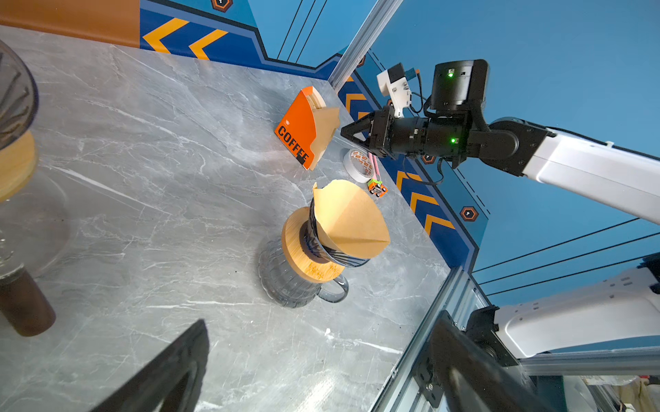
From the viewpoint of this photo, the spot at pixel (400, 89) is 0.406 m away.
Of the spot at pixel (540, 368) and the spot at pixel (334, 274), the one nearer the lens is the spot at pixel (334, 274).
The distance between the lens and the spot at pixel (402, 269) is 0.558 m.
